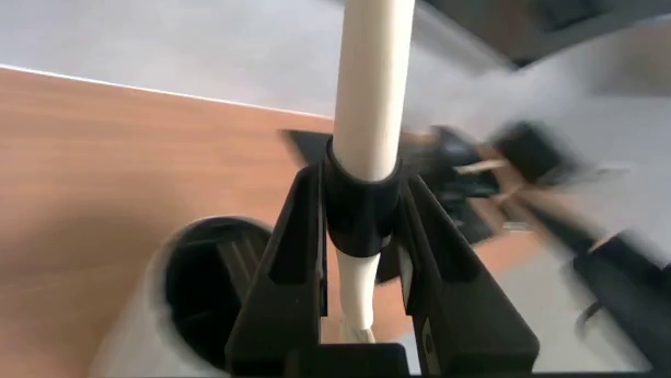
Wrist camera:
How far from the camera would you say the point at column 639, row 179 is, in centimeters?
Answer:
157.7 cm
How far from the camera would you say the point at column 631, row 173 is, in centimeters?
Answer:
159.7 cm
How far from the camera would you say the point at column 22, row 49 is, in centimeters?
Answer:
52.5 cm
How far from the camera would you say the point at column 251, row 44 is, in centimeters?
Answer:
71.7 cm
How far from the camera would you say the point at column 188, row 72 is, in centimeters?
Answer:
70.7 cm
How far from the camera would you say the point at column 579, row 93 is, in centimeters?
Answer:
161.2 cm
